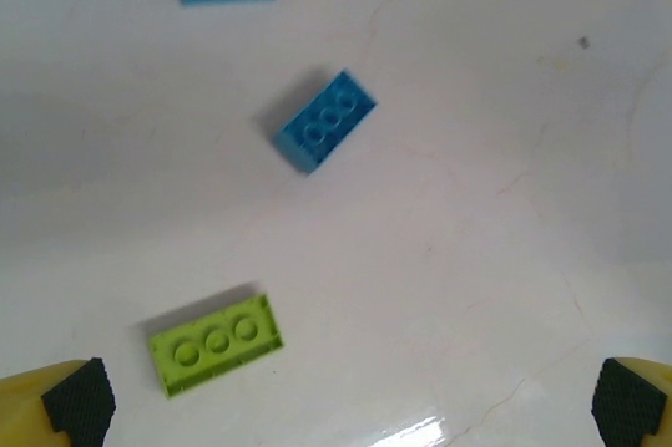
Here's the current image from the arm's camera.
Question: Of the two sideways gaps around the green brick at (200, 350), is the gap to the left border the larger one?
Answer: no

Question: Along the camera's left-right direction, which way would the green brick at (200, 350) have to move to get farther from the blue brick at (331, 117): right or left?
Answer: left

